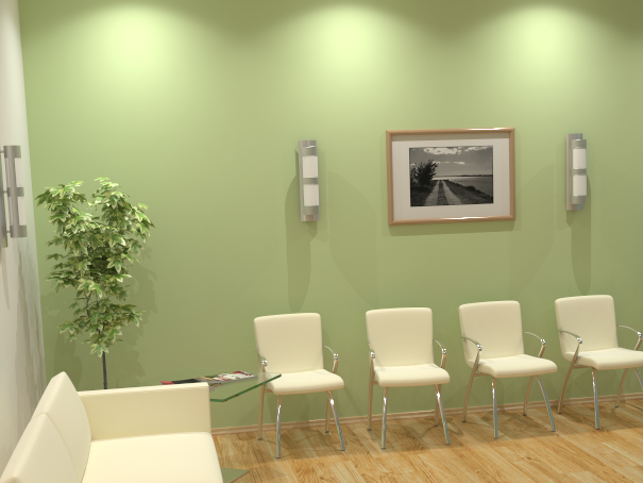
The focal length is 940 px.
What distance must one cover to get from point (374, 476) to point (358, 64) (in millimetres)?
2960

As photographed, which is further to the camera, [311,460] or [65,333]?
[65,333]

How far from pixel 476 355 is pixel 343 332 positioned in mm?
1001

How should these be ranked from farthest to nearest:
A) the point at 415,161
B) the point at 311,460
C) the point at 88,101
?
1. the point at 415,161
2. the point at 88,101
3. the point at 311,460

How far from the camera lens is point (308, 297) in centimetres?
695

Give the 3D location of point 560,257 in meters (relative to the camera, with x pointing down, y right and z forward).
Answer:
(0.13, 1.86, 7.28)

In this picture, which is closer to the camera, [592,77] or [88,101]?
[88,101]

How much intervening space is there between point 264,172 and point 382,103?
1.01m

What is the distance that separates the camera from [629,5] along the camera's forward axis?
725 centimetres

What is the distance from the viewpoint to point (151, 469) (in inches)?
173

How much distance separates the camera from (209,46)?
6721 millimetres

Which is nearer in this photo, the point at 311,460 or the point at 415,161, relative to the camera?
the point at 311,460

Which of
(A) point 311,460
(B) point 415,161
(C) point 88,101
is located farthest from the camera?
(B) point 415,161

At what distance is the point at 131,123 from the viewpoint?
6.66m

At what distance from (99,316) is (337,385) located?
1622 millimetres

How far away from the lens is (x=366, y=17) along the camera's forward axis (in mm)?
6901

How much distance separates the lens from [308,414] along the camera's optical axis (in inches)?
276

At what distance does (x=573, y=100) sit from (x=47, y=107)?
12.6 ft

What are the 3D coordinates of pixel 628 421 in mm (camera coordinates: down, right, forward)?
(1321, 2255, 6804)

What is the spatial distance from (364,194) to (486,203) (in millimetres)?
952

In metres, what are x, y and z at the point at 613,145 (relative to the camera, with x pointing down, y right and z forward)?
(-0.74, 2.26, 7.30)

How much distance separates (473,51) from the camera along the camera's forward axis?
7.06 meters

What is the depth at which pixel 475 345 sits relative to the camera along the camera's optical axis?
694 cm
